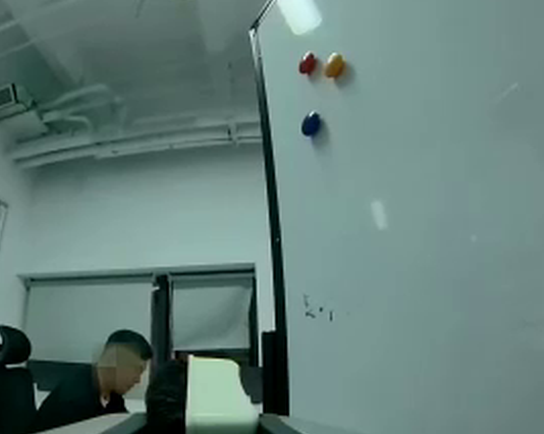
In camera coordinates, point x=23, y=255 has a depth of 2.21 m.
In camera coordinates, point x=447, y=239 has a depth of 0.22 m.
Seen from the camera, point x=170, y=386 lies at a depth of 0.09 m.
From where the picture was taken, point x=113, y=102 is about 2.31 m away.
From point x=247, y=361 to point x=113, y=102 it is 2.37 m.
Point x=239, y=49 is at a depth of 2.40 m.
From where the picture was taken, point x=247, y=361 is about 2.22 m away.
